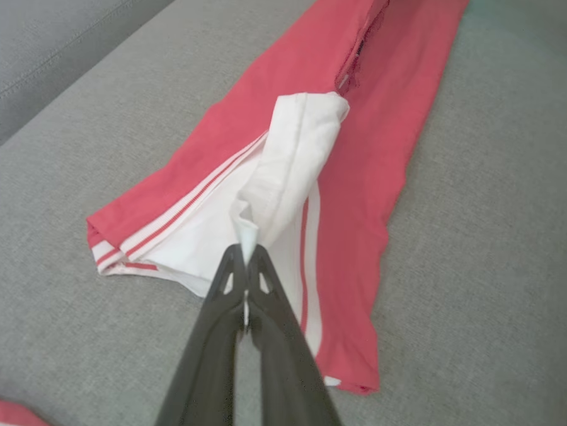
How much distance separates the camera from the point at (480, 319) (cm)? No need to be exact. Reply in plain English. The camera sees the point at (480, 319) at a depth of 20 cm.
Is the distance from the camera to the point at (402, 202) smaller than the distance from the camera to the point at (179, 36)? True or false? true
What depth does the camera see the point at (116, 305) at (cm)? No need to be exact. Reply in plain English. From where the picture was taken, the point at (116, 305) is about 18 cm away.
